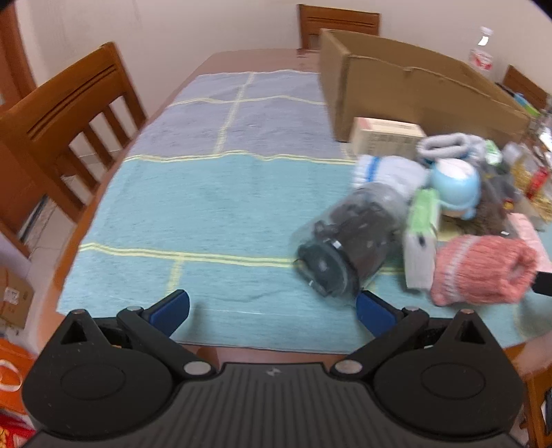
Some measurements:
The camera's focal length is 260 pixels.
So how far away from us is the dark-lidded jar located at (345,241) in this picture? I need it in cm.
13.6 cm
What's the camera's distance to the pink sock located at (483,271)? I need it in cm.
13.1 cm
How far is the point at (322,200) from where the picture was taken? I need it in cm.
22.0 cm
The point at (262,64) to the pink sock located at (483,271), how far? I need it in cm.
55.7 cm
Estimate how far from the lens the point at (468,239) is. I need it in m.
0.152 m
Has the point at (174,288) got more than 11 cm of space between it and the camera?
Yes
